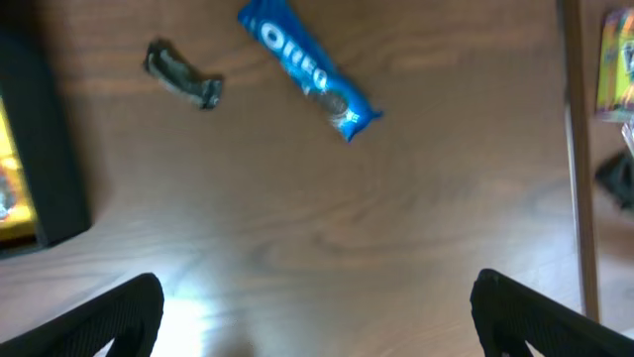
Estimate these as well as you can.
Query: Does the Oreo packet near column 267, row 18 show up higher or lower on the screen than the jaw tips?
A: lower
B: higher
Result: B
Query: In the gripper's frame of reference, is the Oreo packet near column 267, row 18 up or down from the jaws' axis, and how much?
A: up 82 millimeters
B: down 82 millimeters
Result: A
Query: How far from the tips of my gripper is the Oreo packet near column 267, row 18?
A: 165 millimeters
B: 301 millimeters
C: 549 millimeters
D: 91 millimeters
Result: B
